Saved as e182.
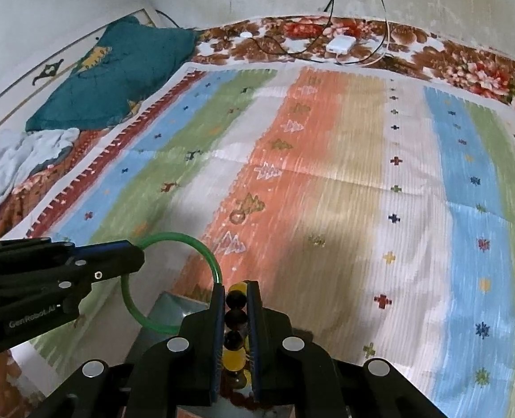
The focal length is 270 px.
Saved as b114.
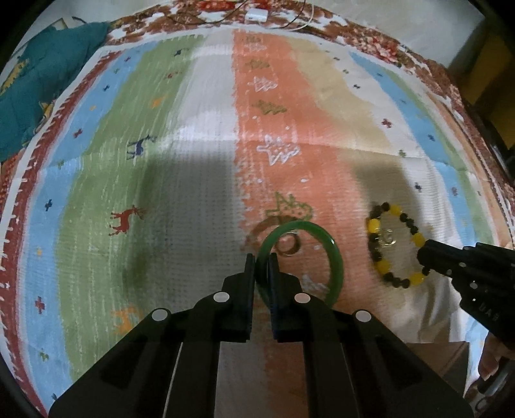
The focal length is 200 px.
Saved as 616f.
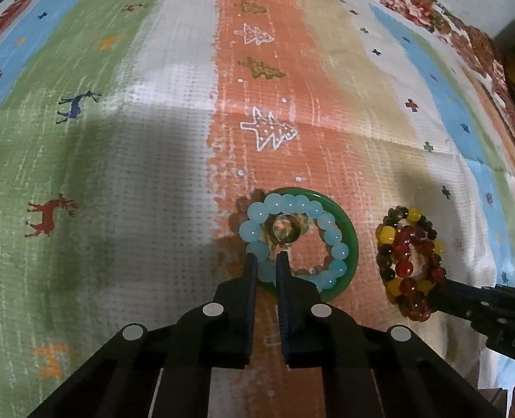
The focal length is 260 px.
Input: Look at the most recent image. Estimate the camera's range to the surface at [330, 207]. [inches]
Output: 6.5
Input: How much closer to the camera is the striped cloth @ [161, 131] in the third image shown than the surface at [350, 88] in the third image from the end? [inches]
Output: 16.1
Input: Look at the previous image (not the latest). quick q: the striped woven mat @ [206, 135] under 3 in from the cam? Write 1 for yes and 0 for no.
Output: 0
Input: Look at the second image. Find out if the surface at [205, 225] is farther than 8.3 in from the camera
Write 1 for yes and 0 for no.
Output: 0
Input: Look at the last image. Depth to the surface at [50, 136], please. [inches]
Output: 5.0
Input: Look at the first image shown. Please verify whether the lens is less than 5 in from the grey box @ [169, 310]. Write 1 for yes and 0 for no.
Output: 0
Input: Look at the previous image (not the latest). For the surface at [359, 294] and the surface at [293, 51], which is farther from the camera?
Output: surface at [293, 51]
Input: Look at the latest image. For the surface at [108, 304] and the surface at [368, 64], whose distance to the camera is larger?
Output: surface at [368, 64]
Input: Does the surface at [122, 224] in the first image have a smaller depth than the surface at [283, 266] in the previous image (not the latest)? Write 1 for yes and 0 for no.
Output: 0
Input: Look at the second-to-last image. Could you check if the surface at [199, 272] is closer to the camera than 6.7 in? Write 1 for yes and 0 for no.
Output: 1
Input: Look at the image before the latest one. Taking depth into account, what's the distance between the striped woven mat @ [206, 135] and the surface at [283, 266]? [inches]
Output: 5.7
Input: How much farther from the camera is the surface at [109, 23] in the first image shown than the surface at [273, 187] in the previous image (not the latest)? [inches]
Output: 25.7
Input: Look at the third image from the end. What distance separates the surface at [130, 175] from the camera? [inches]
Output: 18.4
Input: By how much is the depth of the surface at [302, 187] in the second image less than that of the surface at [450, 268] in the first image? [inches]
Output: 3.3
